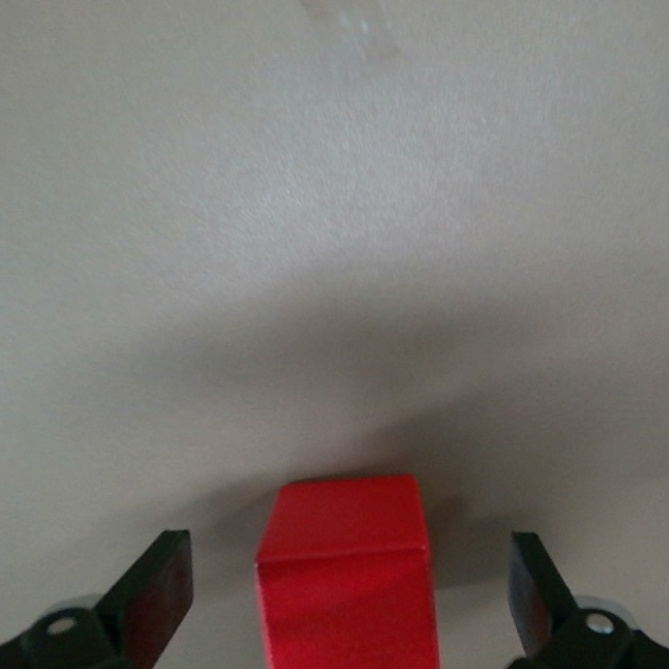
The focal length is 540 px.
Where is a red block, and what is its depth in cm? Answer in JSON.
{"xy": [346, 600], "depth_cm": 14.8}
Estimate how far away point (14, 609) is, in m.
0.199
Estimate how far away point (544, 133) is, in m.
0.180
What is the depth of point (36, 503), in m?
0.193
